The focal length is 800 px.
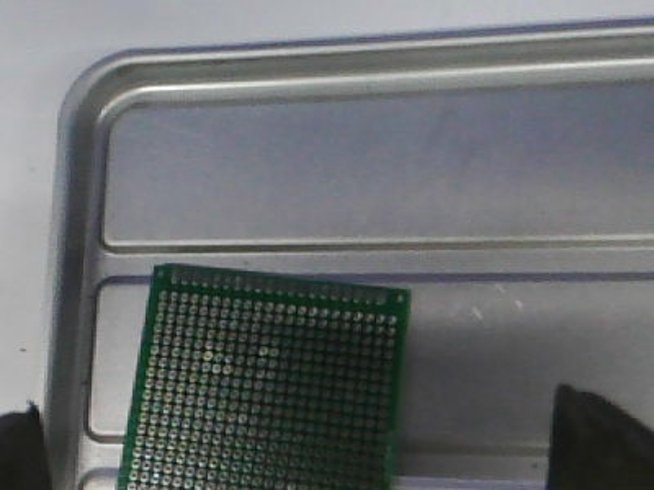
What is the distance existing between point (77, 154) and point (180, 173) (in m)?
0.026

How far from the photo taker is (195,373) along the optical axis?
0.598 ft

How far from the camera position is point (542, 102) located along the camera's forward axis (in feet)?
0.614

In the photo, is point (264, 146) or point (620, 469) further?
point (264, 146)

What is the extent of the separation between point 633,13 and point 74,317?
14.8 centimetres

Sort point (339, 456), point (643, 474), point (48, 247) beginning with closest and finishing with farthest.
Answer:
1. point (643, 474)
2. point (339, 456)
3. point (48, 247)

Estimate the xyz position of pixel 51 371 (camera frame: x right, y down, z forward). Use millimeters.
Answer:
(-64, 30, 185)

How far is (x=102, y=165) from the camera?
19.6 centimetres

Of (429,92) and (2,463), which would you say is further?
(429,92)

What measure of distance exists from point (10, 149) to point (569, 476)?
0.157m

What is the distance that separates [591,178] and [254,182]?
2.99 inches

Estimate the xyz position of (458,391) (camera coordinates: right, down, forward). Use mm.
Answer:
(28, 31, 175)

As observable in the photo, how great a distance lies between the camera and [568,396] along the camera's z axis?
0.376 ft

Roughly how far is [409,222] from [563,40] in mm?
54

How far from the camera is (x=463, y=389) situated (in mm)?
175

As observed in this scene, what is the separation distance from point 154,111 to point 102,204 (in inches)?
1.05

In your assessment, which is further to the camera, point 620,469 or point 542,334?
point 542,334

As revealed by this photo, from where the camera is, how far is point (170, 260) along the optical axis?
190 millimetres

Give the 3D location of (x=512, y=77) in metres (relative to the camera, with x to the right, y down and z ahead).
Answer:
(0.043, -0.039, 0.189)

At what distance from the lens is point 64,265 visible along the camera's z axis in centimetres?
18.9

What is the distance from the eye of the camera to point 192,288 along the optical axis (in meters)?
0.186

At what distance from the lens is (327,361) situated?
18.0 cm

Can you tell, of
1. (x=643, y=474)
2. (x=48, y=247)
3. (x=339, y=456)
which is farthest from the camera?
(x=48, y=247)
